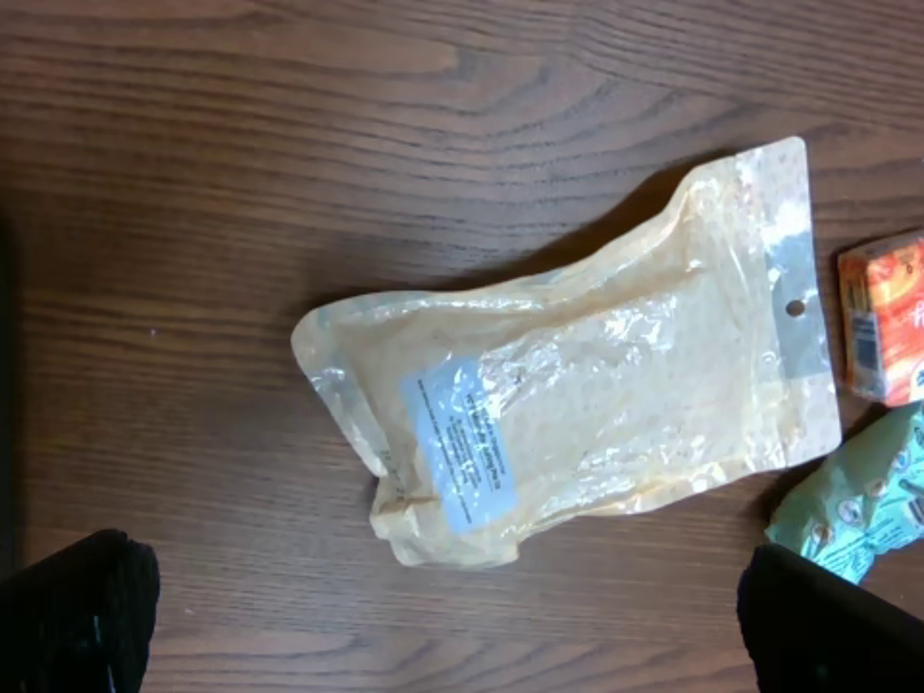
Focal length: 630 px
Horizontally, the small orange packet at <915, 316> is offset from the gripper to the right.
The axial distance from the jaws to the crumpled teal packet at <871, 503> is 6.4 inches.
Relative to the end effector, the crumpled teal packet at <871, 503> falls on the right.
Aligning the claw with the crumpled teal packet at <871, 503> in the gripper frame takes 8.1 inches to the right and 4.9 inches down.
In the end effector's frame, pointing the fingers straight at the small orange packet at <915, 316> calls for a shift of 8.5 inches to the right and 1.6 inches down.
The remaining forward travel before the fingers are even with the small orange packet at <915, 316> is 7.5 inches.
